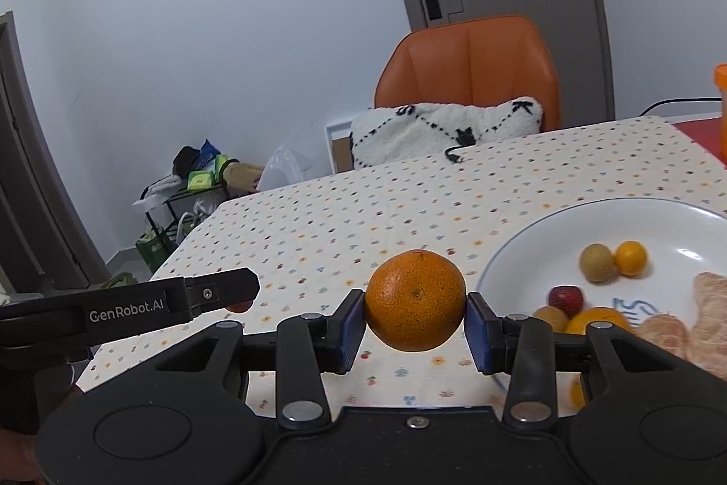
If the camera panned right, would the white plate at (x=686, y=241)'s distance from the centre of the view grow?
No.
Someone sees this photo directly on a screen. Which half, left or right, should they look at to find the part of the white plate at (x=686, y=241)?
Right.
